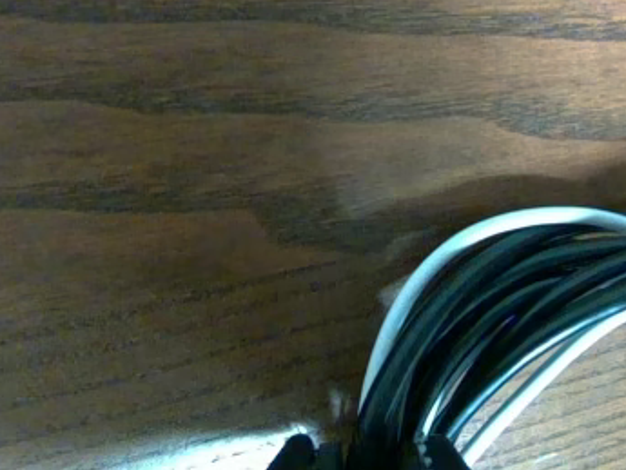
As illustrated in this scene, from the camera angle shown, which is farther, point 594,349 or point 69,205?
point 594,349

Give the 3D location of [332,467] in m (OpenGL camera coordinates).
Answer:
(0.003, -0.034, -0.085)

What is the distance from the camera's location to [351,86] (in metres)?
0.09

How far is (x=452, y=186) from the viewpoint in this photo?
0.332ft

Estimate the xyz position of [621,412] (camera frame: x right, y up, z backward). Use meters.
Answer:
(0.067, -0.039, -0.121)

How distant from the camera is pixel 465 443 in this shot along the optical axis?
0.10 m

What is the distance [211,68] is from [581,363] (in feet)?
0.30

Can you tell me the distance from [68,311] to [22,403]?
0.64 inches

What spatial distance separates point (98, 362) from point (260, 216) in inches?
1.33

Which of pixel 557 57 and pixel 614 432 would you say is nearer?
pixel 557 57

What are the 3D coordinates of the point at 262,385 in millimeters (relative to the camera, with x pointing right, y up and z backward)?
(-8, -26, -101)

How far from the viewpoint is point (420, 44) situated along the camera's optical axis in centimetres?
9.5

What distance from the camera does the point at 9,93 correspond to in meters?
0.08

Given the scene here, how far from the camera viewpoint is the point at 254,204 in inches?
3.72

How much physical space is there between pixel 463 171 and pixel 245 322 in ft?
0.15

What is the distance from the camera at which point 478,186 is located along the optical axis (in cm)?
10.2

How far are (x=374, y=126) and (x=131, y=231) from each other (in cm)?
4.1

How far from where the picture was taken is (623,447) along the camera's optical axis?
0.405 ft

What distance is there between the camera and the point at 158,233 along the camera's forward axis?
9.2 centimetres

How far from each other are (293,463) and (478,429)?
0.04 metres
